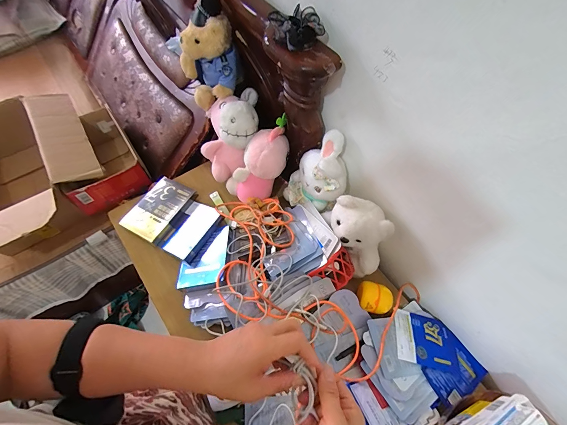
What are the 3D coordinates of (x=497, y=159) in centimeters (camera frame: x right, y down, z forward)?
(28.9, -7.1, 40.2)

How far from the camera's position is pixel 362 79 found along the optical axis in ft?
1.731

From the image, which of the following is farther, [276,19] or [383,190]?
[383,190]

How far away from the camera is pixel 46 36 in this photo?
4.476 ft

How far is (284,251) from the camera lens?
26.84 inches

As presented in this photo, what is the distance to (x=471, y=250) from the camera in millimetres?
526

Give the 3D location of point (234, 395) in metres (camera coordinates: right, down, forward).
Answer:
(-0.050, 0.188, 0.306)

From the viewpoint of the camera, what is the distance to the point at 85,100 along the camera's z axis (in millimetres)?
1250

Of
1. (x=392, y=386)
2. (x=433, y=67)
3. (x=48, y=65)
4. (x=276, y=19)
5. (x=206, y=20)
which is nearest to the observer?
(x=433, y=67)

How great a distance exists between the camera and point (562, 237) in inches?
15.12

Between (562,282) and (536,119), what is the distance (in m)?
0.244

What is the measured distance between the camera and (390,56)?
0.461m

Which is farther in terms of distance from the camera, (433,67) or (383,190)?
(383,190)

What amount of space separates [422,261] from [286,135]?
434 mm

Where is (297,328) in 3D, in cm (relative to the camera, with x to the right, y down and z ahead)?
(1.6, 12.9, 33.1)

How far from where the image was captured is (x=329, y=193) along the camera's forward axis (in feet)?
2.238

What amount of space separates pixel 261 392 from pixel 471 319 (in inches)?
20.08

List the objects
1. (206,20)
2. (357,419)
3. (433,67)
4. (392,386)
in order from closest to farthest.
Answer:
1. (357,419)
2. (433,67)
3. (392,386)
4. (206,20)

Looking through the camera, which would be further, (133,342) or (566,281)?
(566,281)

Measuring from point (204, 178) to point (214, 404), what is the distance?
1.872ft

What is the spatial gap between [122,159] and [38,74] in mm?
717

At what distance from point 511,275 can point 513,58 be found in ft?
1.085

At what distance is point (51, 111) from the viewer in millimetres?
938
